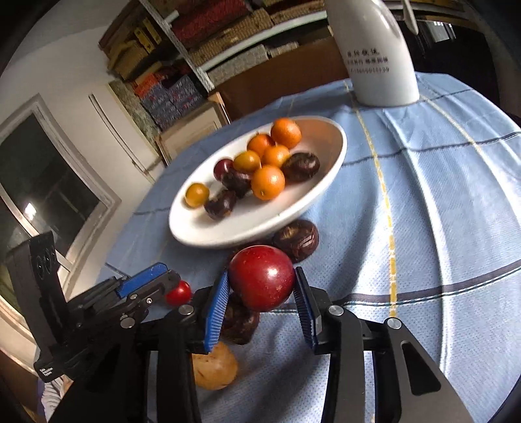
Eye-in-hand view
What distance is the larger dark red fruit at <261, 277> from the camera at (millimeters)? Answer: About 102 mm
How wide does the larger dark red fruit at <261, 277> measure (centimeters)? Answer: About 3.6 cm
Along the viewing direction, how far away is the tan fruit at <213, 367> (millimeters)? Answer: About 110 mm
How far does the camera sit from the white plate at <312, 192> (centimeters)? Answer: About 15.5 cm
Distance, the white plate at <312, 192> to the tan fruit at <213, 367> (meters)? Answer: About 0.153 m
